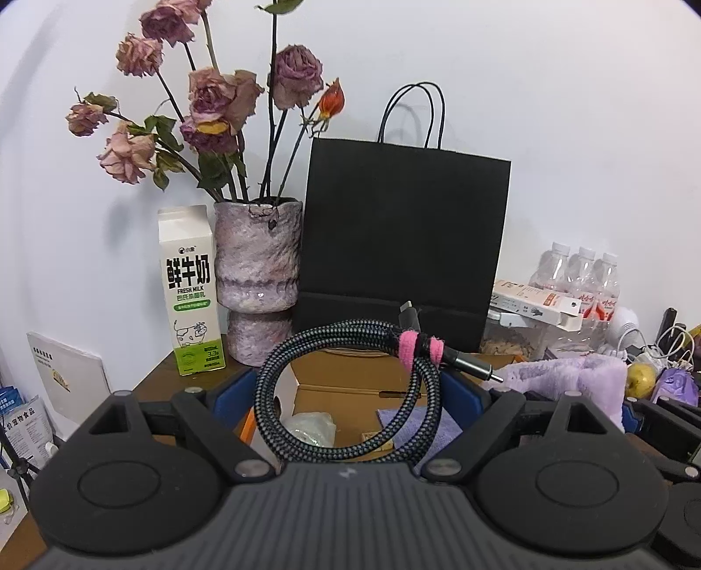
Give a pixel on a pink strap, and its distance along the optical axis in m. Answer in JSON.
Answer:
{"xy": [409, 348], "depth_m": 0.153}

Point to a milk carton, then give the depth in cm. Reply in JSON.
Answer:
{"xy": [190, 289], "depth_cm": 39.6}

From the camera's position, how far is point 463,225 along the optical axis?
38.0cm

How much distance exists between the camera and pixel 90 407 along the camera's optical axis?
72.0 centimetres

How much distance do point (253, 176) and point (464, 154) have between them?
1.087 ft

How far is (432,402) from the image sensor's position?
0.430ft

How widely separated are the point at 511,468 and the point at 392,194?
1.202 ft

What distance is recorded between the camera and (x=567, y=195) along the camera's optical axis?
1.486ft

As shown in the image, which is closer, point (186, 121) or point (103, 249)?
point (186, 121)

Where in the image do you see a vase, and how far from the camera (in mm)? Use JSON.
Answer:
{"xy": [259, 272], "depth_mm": 411}

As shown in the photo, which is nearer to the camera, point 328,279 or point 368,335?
point 368,335

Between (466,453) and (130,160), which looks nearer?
(466,453)

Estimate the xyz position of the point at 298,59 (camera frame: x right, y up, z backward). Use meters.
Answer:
(-0.052, 0.243, -0.275)

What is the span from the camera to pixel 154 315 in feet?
1.961

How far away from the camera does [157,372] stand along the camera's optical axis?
0.419 m

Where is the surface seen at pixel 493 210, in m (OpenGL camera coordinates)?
(0.177, 0.101, -0.365)

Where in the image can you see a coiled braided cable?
(350, 390)

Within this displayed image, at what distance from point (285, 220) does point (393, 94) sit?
26.0 cm

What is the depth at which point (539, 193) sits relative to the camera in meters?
0.460

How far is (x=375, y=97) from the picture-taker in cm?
44.0

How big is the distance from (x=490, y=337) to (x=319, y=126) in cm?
40.6
